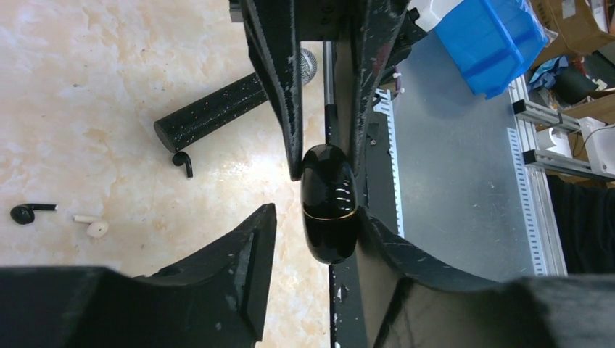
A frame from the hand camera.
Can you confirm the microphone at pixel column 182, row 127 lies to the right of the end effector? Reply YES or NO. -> NO
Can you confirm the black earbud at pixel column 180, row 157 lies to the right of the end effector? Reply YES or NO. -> NO
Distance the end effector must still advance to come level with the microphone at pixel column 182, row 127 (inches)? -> Approx. 6.8 inches
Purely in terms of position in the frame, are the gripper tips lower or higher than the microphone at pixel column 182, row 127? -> Lower
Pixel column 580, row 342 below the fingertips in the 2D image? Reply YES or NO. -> YES
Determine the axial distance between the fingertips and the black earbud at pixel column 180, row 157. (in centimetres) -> Approx. 15.7 centimetres
